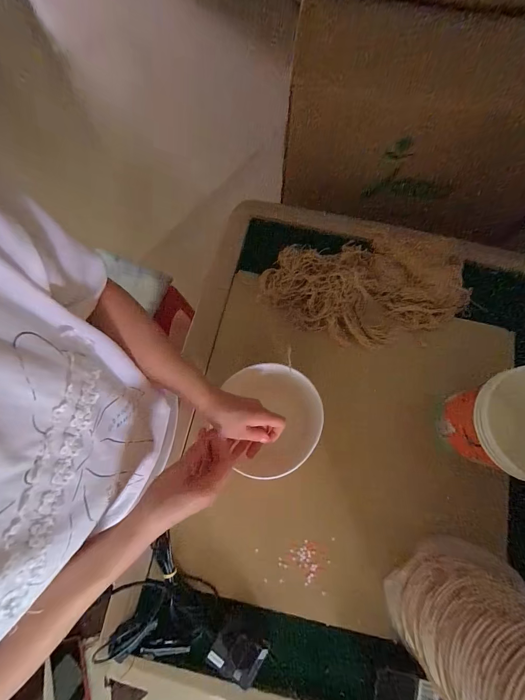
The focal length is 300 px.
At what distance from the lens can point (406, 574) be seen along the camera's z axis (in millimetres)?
450

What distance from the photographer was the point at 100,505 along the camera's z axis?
0.939 feet

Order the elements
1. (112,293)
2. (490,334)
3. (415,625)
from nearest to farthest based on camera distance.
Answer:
(112,293) < (415,625) < (490,334)

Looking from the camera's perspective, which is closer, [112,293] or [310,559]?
[112,293]

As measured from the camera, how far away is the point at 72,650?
69.8cm

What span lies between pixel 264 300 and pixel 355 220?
28.2cm

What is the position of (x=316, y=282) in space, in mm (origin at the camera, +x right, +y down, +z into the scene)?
(107, -130, 583)

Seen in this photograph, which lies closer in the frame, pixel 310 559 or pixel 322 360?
pixel 310 559

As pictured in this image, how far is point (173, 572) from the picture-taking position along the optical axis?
0.465m

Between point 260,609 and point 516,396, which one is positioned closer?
point 516,396

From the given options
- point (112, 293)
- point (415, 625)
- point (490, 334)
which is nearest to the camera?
point (112, 293)

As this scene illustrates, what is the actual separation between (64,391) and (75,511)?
0.358 feet

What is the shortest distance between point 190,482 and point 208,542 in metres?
0.264

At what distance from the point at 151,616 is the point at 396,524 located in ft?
1.401

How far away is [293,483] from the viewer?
552 mm

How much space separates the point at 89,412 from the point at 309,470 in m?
0.427

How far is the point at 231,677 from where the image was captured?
412 millimetres

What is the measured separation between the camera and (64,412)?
0.244 meters

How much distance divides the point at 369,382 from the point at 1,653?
588 mm

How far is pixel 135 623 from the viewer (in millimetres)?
438

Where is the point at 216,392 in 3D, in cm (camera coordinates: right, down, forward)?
(-6.1, 5.9, 40.1)

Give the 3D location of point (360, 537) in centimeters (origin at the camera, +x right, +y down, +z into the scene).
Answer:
(17.2, 32.8, 49.0)

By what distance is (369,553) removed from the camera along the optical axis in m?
0.476
